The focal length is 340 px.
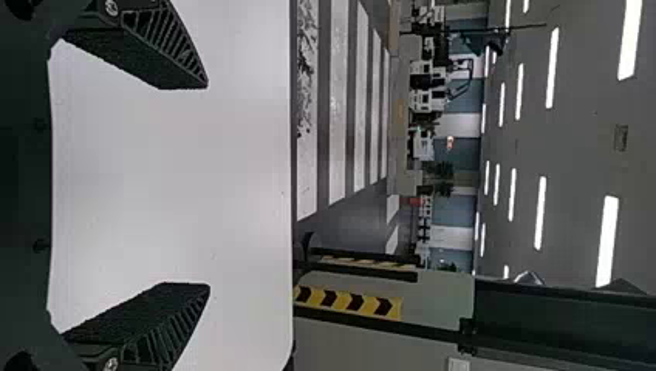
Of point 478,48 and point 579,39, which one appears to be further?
point 478,48

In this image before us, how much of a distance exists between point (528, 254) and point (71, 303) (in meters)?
7.320

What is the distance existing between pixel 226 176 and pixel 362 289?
7.081 ft

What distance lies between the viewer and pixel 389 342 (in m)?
2.205

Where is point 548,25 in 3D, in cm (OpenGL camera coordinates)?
(371.4, 274.3, -574.6)

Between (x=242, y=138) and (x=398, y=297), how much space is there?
210.7 cm

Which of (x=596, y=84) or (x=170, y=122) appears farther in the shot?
(x=596, y=84)

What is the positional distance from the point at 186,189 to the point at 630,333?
1.602 meters

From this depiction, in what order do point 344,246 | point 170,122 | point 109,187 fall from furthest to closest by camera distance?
point 344,246 → point 170,122 → point 109,187

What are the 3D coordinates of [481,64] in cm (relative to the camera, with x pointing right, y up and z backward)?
(483.9, 391.2, -1088.0)

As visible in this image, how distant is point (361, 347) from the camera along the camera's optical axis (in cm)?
226.0

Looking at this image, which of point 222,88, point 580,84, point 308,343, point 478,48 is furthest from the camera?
point 478,48

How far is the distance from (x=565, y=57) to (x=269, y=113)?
5.891 metres

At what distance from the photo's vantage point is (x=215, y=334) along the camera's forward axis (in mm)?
415

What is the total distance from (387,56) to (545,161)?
323.7 centimetres

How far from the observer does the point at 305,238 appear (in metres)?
2.682

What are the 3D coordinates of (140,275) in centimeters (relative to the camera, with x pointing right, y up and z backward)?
(-17.7, -8.4, -30.6)

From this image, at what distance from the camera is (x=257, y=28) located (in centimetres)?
47.5

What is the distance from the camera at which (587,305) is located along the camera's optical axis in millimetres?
1278

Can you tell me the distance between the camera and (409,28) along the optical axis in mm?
6244

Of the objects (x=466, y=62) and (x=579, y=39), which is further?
(x=466, y=62)

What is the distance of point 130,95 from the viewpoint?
290 mm

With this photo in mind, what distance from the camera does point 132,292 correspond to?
298 millimetres
